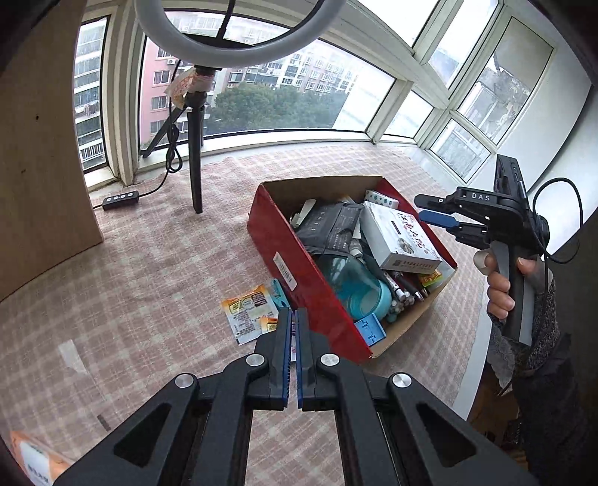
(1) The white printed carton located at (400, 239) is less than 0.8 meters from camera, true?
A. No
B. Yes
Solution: B.
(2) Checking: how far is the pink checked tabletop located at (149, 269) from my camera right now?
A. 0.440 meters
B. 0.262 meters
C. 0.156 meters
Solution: B.
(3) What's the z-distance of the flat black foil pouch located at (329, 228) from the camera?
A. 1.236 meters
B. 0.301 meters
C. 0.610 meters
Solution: B.
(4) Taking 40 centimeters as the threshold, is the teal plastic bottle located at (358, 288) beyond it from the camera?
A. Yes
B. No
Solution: B.
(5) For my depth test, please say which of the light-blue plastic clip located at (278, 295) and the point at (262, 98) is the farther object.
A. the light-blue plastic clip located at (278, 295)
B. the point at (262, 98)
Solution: B.
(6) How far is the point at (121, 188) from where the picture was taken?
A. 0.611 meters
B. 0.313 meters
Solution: B.
